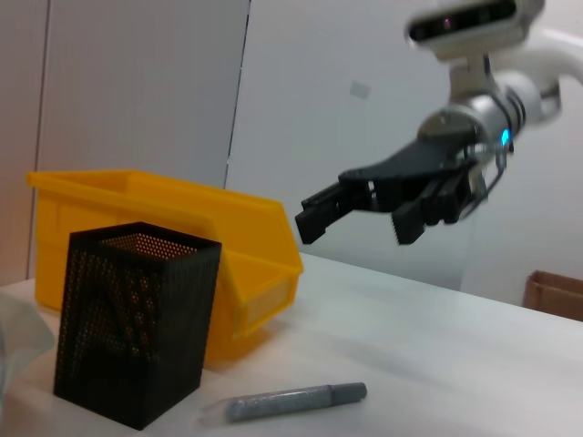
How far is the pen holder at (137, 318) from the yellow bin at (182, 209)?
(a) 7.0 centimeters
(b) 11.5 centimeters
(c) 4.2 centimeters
b
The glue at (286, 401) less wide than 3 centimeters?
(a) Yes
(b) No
a
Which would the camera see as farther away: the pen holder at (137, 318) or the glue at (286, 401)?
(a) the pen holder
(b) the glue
b
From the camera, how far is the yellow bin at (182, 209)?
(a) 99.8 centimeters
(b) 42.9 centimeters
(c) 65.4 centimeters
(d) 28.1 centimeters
b
